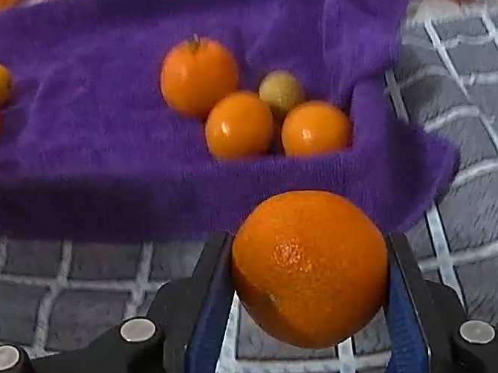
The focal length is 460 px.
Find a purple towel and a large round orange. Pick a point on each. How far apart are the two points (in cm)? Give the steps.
Purple towel: at (94, 157), depth ≈ 23.1 cm
Large round orange: at (308, 258), depth ≈ 9.7 cm
Offset across the image ≈ 11.7 cm
Depth offset = 23.1 − 9.7 = 13.4 cm
Straight-line distance = √(offset across the image² + depth offset²) = √(11.7² + 13.4²) = 17.8 cm
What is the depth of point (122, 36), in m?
0.328
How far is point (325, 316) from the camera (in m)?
0.095
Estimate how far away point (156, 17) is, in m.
0.335
